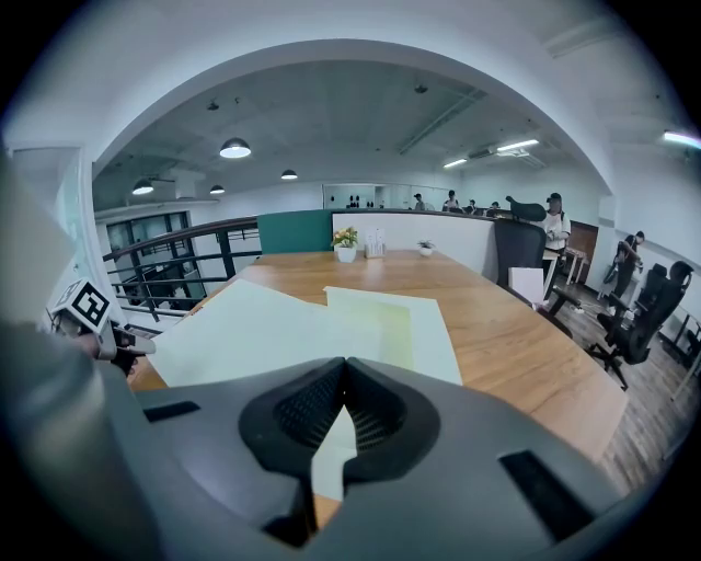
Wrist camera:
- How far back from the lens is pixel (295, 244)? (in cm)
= 91.1
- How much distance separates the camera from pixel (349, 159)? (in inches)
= 196.4
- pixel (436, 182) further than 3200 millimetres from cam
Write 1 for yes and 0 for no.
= 1
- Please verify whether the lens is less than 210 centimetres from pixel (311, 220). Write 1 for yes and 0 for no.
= 1
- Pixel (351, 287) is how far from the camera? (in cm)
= 49.4
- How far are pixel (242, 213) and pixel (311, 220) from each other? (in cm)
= 630.9
